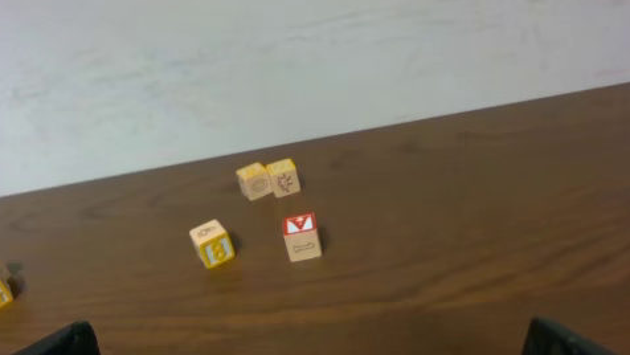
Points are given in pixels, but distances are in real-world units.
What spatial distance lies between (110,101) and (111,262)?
0.253 m

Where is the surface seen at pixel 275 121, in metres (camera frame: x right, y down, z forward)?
(-0.054, -0.077, 0.599)

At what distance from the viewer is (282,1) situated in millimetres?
527

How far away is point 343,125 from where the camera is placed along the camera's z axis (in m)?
0.601

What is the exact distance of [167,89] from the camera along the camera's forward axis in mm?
577

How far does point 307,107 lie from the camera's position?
59.0cm

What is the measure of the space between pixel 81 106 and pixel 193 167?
17.5cm

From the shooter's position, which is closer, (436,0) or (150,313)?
(150,313)

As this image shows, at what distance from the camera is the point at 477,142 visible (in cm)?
51.3

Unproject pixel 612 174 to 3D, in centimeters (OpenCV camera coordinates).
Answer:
(27.8, -0.3, 40.8)

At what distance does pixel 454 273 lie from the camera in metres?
0.333

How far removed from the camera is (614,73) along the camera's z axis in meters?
0.568

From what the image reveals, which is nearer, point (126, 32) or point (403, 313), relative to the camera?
point (403, 313)

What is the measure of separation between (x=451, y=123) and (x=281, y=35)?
0.247 meters

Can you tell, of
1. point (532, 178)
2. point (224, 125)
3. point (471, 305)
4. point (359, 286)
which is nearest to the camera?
point (471, 305)

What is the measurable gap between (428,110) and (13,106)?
57.3cm

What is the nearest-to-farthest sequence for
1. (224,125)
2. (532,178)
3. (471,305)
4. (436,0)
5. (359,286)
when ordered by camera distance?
(471,305), (359,286), (532,178), (436,0), (224,125)

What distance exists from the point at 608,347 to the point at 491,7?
0.412m

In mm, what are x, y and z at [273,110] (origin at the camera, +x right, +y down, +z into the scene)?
(-57, -91, 592)

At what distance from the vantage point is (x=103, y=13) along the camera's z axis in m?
0.533

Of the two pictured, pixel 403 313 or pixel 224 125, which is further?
pixel 224 125

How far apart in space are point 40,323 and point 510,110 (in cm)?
58.4

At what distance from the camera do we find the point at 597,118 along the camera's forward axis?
1.671ft
